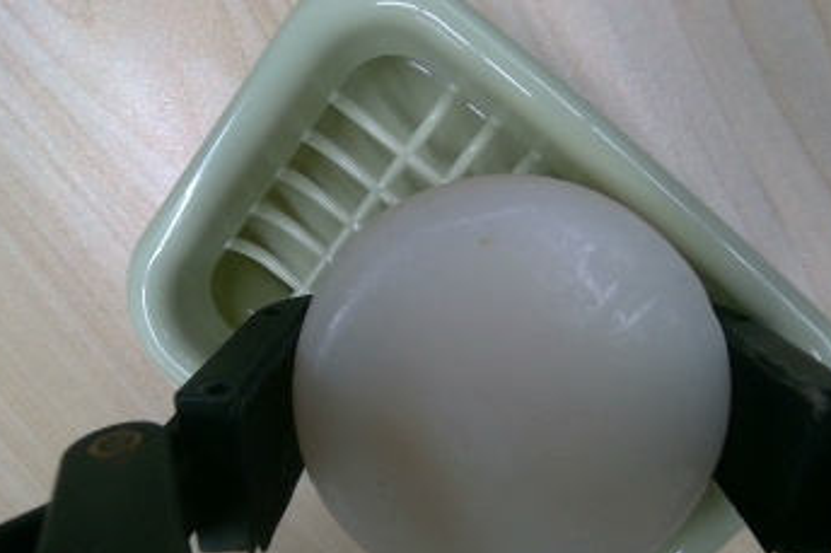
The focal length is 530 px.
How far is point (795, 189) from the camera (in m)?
0.113
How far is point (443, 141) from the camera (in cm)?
11.2
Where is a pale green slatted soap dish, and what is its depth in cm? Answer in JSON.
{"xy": [397, 102], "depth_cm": 11.0}
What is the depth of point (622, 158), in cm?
9.0
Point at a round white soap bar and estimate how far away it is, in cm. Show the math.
Pixel: (513, 363)
Edges: (295, 377), (728, 377)
Span in pixels = 728 - 295 = 433 px
True span ~ 6.3 cm
Depth = focal length * true span / span in pixels = 530 * 6.3 / 433 = 7.7 cm
